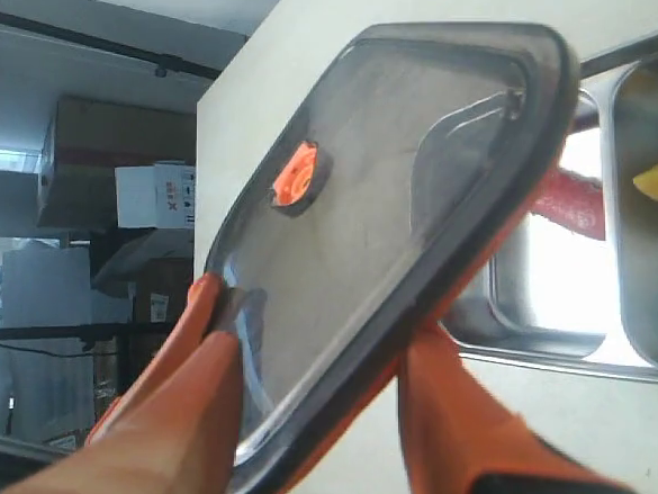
- pixel (x=120, y=5) depth from viewpoint (m): 0.89
- pixel (x=144, y=226) observed depth (m): 1.72
- closest between pixel (x=306, y=17) and pixel (x=606, y=357): pixel (x=606, y=357)
- farthest of pixel (x=75, y=54) and pixel (x=77, y=28): pixel (x=75, y=54)
- pixel (x=146, y=250) distance from lens (m): 1.94
- range pixel (x=120, y=5) to pixel (x=306, y=17) (m): 0.40
- d(pixel (x=146, y=250), pixel (x=75, y=54)) (m): 0.66
